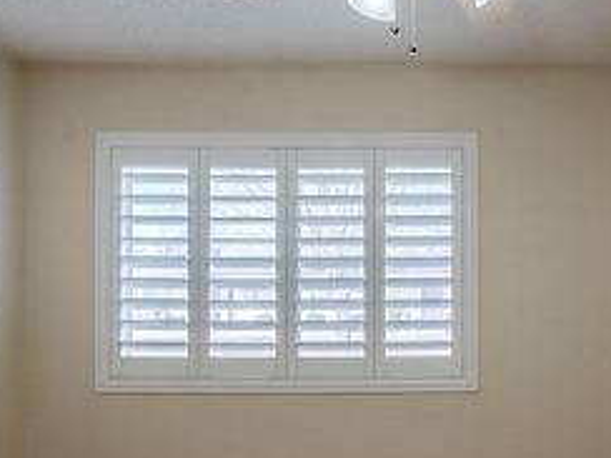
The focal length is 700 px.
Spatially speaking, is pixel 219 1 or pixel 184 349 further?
pixel 184 349

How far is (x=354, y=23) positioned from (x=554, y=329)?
5.82 feet

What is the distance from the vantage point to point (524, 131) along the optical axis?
3.59 m

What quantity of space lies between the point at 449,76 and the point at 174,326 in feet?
6.28

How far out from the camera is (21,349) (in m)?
3.85

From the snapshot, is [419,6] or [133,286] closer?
[419,6]

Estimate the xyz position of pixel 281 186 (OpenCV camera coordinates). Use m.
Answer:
(-0.09, -0.20, 3.73)

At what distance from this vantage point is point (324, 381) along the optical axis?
11.8 feet

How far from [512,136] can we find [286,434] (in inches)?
76.0

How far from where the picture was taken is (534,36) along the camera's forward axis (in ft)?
10.6

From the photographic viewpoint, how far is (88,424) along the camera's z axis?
3757mm

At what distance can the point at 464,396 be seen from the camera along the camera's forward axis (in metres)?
3.48

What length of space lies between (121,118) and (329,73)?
109 cm

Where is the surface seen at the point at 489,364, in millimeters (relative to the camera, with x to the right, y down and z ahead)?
(954, 698, 3473)

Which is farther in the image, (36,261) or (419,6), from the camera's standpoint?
(36,261)

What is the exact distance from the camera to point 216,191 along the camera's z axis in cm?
377

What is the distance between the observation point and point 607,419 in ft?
11.0

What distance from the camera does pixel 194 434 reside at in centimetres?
366

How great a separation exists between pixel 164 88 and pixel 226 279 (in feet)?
3.42

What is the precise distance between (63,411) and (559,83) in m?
3.06

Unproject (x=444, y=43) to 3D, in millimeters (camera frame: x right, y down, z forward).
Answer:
(682, -872, 3397)
